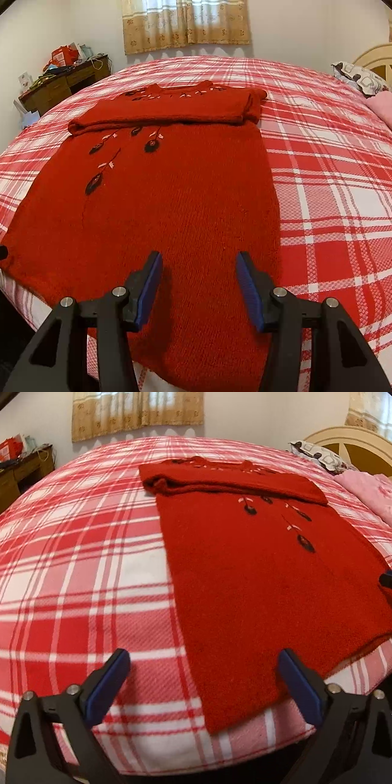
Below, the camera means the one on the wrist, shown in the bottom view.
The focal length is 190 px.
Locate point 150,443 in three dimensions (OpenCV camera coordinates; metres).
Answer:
(-0.233, -0.722, 0.690)

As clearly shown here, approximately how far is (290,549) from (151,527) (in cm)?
15.6

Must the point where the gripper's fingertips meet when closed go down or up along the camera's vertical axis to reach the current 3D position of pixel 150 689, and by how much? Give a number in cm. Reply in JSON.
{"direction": "down", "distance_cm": 2.4}

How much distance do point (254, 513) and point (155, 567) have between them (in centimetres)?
15.2

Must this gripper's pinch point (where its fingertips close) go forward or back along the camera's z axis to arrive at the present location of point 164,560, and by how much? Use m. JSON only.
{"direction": "forward", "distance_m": 0.038}

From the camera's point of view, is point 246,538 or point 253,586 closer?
point 253,586

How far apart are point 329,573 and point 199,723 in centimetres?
19.2

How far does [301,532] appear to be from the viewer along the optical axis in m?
0.205

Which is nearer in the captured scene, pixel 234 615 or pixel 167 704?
pixel 167 704

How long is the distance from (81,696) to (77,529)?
0.699 feet

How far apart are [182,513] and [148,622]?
0.139 metres

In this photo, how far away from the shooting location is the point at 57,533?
0.625 feet

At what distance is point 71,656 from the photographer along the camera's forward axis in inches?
4.31

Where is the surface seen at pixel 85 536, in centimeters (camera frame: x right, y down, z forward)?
(-13.3, -6.3, 18.6)

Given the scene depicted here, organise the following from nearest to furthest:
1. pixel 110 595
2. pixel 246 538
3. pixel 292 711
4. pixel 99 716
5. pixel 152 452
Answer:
1. pixel 99 716
2. pixel 292 711
3. pixel 110 595
4. pixel 246 538
5. pixel 152 452

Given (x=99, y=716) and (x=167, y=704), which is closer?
(x=99, y=716)

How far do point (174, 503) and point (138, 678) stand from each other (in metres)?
0.206

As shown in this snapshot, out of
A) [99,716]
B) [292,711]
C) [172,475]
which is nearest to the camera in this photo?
[99,716]

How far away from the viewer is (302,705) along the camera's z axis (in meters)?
0.065

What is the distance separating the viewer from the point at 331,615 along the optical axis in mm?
133

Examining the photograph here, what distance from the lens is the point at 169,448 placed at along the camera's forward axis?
0.553 meters

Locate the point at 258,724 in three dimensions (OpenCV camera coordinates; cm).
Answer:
(4.2, 9.3, 9.6)

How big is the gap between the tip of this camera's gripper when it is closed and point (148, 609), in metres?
0.049

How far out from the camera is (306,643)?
0.119 meters

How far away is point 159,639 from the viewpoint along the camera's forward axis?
125 millimetres

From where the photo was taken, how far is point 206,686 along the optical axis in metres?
0.103

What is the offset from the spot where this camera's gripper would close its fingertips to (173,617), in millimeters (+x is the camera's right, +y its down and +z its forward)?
(-21, -20, 7)
